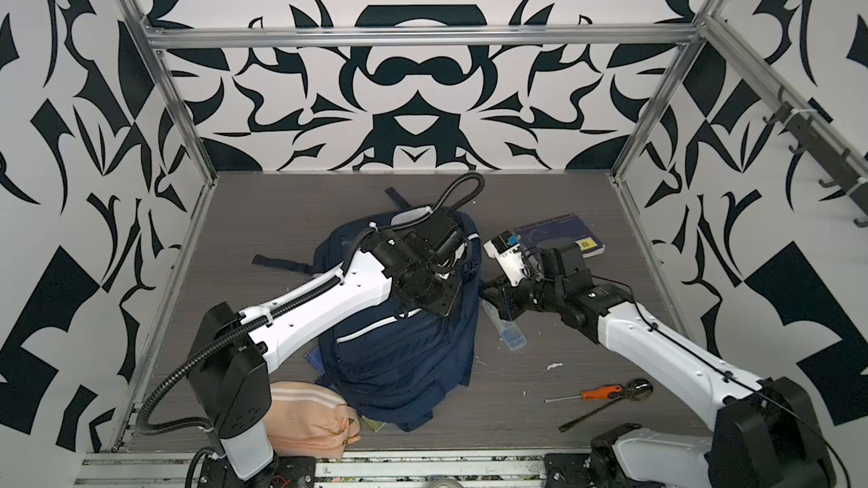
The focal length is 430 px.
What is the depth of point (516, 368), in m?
0.884
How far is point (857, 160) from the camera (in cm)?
62.6
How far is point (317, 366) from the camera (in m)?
0.871
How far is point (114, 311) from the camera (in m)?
0.883
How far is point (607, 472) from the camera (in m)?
0.666
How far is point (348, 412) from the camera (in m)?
0.798
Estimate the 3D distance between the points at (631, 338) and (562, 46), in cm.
71.2
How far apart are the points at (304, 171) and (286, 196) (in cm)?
10.8
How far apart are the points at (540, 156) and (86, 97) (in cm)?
109.1
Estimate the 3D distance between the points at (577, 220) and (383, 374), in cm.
66.8
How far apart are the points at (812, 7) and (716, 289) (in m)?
0.538
